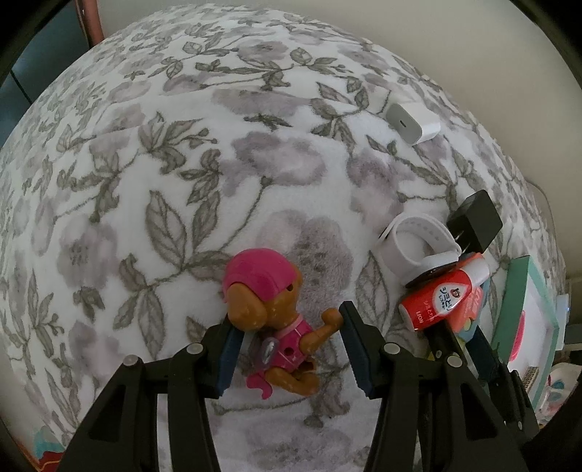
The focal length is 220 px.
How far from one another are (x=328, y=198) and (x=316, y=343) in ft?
0.301

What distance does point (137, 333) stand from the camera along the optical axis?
108 mm

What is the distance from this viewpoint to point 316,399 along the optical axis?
0.375ft

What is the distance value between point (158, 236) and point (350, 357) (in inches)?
5.05

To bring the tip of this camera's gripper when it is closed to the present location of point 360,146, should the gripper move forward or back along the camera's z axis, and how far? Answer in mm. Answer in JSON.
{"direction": "forward", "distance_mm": 24}

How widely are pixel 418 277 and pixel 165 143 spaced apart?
0.198 metres

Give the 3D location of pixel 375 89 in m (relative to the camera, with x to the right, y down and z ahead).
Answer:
(0.093, -0.173, 0.183)

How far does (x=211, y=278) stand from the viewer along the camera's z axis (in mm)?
123

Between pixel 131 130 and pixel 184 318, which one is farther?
pixel 131 130

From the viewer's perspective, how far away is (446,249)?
0.432 ft

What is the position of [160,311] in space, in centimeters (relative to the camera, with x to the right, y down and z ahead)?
(-7.7, 3.7, 11.4)

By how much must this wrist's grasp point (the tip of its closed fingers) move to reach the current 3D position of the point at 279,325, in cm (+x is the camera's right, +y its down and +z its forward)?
(-0.5, 0.0, -3.1)

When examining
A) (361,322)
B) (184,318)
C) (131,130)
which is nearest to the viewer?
(361,322)

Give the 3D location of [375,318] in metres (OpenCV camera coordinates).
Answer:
(0.055, 0.044, 0.131)

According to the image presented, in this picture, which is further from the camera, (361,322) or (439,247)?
(439,247)

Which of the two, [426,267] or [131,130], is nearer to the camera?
[426,267]

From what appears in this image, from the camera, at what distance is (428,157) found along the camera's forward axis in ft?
0.559

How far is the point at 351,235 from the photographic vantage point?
0.462 ft

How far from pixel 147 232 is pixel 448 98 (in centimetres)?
41.0

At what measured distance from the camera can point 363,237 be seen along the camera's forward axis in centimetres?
14.2

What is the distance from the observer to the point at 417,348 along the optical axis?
0.424ft

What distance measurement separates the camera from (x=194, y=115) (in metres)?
0.145

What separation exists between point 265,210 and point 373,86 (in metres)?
0.193

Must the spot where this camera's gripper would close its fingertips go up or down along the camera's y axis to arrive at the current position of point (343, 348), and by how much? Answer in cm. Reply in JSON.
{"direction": "down", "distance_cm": 2.5}

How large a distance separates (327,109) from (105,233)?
19.5 cm

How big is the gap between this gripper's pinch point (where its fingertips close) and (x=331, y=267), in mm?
35

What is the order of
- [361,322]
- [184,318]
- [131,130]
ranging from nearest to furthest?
[361,322] < [184,318] < [131,130]
